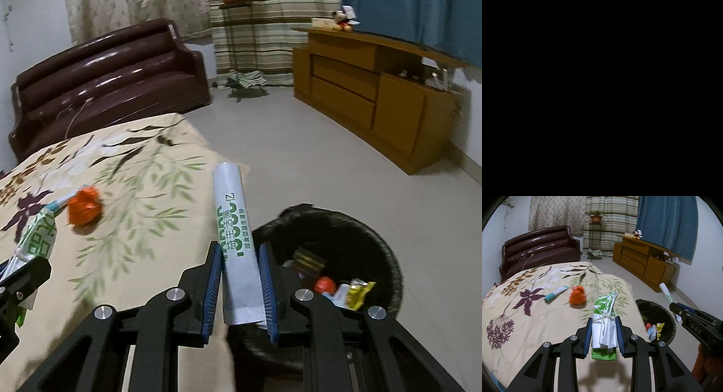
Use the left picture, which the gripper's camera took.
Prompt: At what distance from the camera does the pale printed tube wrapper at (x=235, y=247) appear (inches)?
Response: 4.7 in

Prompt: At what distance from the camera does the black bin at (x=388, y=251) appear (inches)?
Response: 11.1 in

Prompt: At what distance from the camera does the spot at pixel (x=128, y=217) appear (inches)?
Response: 9.7 in

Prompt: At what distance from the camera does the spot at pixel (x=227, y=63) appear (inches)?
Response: 88.5 in

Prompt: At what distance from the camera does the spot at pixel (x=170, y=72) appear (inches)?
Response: 80.3 in

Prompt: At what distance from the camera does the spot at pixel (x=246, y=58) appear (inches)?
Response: 82.4 in

